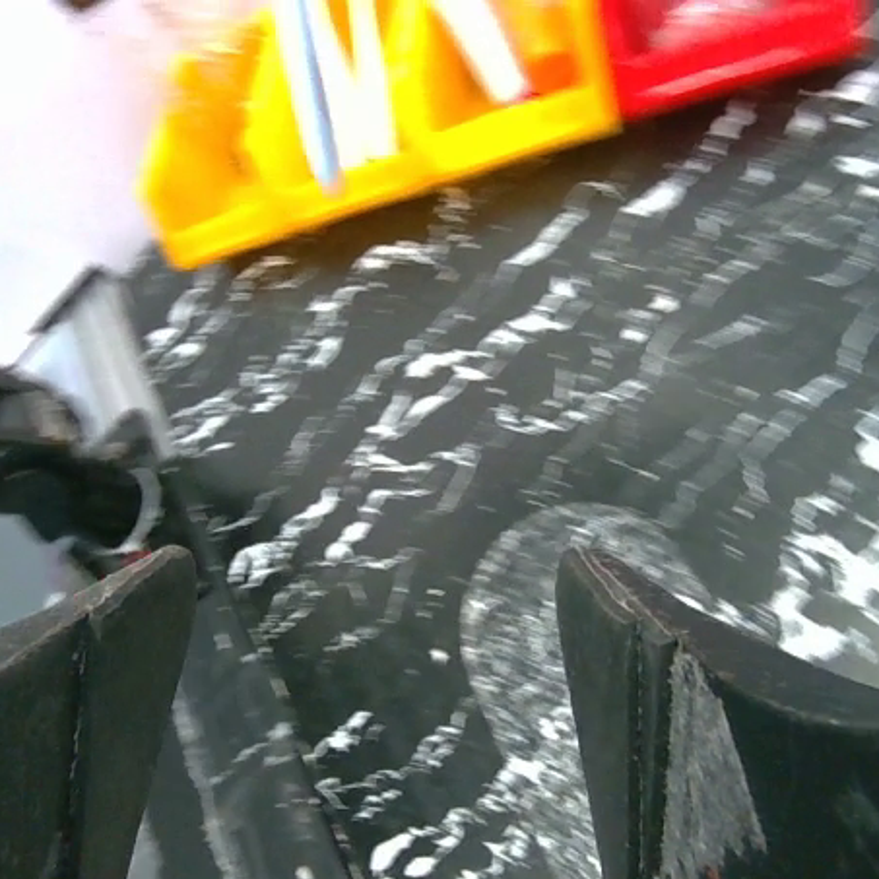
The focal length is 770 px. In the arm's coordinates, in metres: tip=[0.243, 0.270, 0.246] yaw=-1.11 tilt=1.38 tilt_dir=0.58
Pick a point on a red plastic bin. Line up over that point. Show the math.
Red plastic bin: pixel (788, 37)
Going straight down, the gripper lands at: (673, 712)
Gap right in the image ≈ 0.118 m
Gap up in the image ≈ 0.300 m
Image right, in the arm's axes = (cos(yaw), sin(yaw)) = (cos(-1.11), sin(-1.11)) = (0.445, -0.896)
Image up, in the arm's axes = (-sin(yaw), cos(yaw)) = (0.896, 0.445)
Move = gap right × image right + gap up × image up = 0.118 × (0.445, -0.896) + 0.300 × (0.896, 0.445) = (0.321, 0.028) m
Goal = tip + move = (0.243, 0.270) + (0.321, 0.028) = (0.564, 0.298) m
Distance to move = √(0.321² + 0.028²) = 0.322 m
Lined up before moving (within 0.02 m)? 0.322 ≥ 0.02, so no
